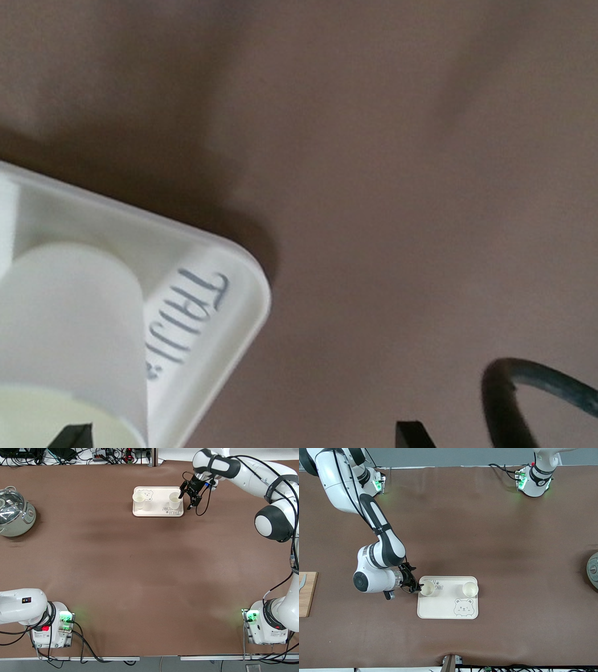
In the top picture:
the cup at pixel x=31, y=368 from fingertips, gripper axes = Left by 5.9 cm, up by 2.7 cm, back by 1.6 cm.
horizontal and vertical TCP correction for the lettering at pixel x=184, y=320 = Left by 3.3 cm, up by 1.4 cm.
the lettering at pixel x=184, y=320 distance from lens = 24.3 cm.
